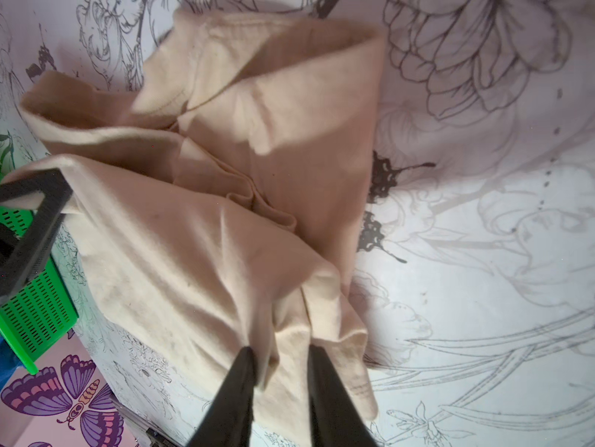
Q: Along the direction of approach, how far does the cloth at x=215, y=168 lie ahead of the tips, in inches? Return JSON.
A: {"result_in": 2.8}
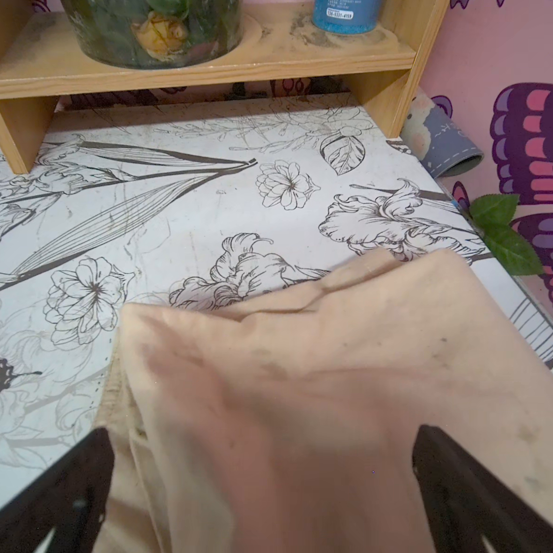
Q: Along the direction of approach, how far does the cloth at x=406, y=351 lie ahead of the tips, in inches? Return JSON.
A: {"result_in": 2.7}
